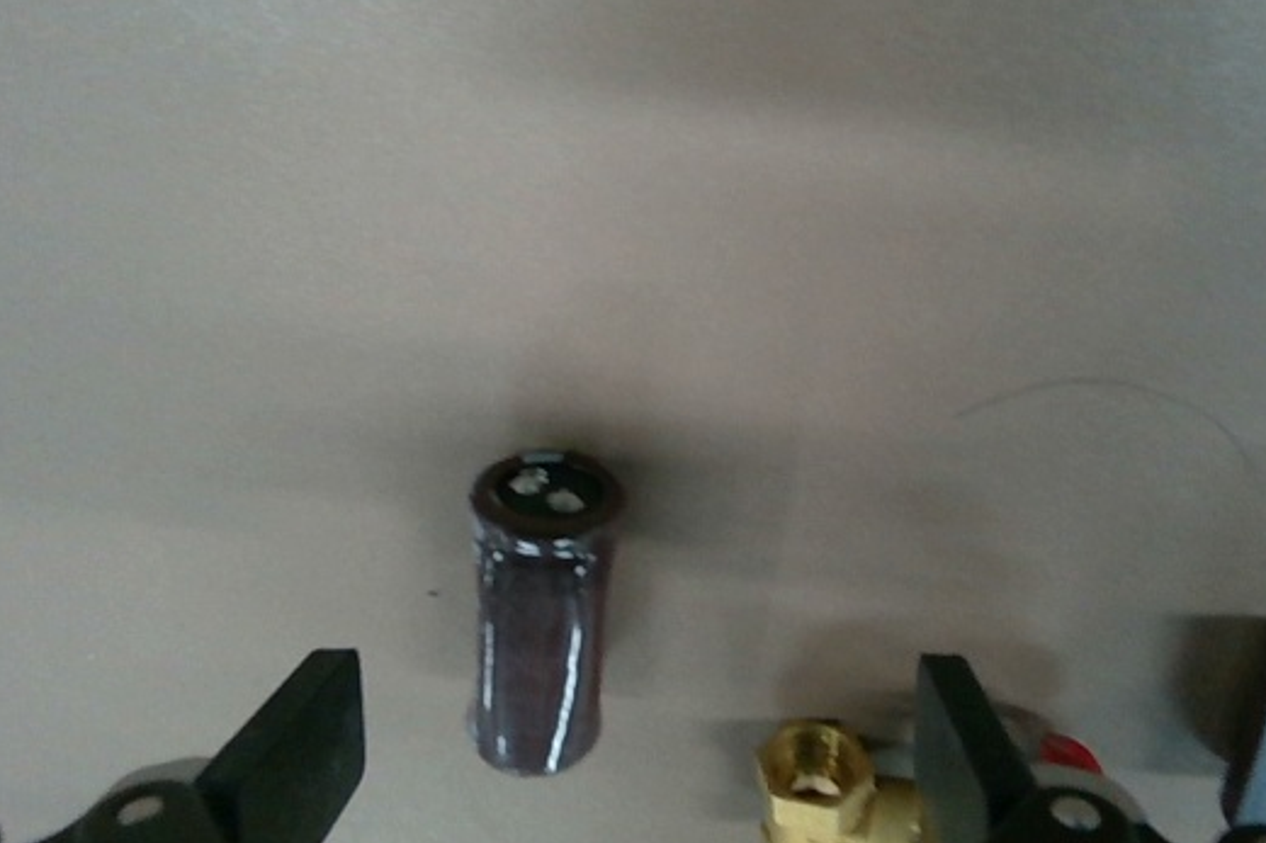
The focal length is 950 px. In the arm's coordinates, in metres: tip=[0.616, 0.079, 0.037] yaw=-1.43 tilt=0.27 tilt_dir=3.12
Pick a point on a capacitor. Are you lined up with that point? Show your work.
Capacitor: pixel (547, 506)
Going straight down, the gripper lands at: (658, 561)
Offset right in the image ≈ -0.019 m
Offset up in the image ≈ 0.025 m
Image right, in the arm's axes = (cos(yaw), sin(yaw)) = (cos(-1.43), sin(-1.43)) = (0.140, -0.990)
Image up, in the arm's axes = (-sin(yaw), cos(yaw)) = (0.990, 0.140)
Move = offset right × image right + offset up × image up = -0.019 × (0.140, -0.990) + 0.025 × (0.990, 0.140) = (0.022, 0.022) m
Target = tip + move = (0.616, 0.079) + (0.022, 0.022) = (0.638, 0.101) m
Length of the move = √(0.022² + 0.022²) = 0.031 m
Lined up (within 0.02 m)? 0.031 ≥ 0.02, so no
